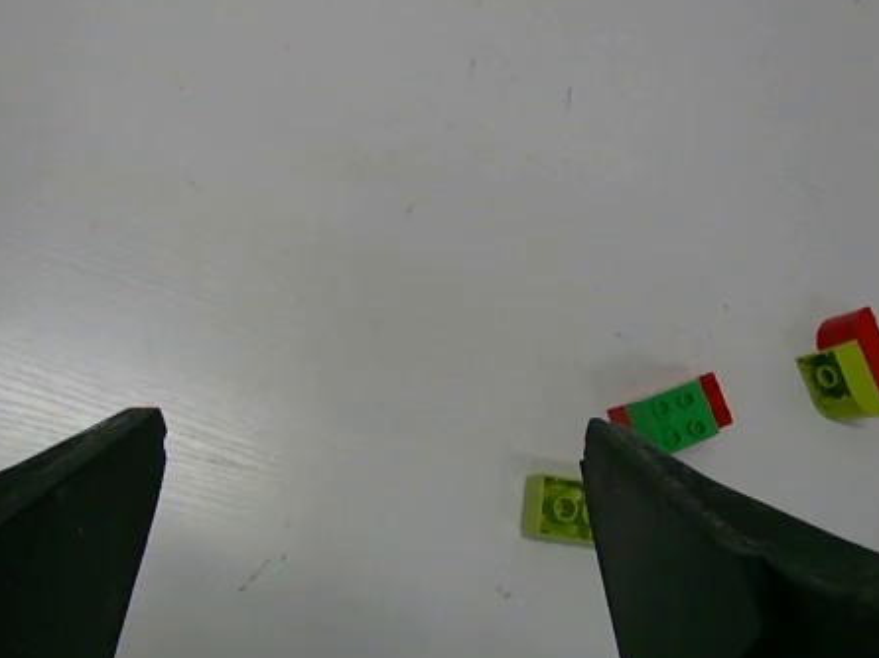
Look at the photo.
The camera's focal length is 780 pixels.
> Measuring how far the yellow-green lego at [840, 383] is from the green lego at [673, 418], with the tape's end hooked on the green lego at [673, 418], which way does the tape run across the photo: left or right?
A: right B: left
A
> Turn the picture a quarter turn clockwise: would the green lego at [673, 418] be below or above the yellow-green lego at [840, 383]?
A: above B: below
A
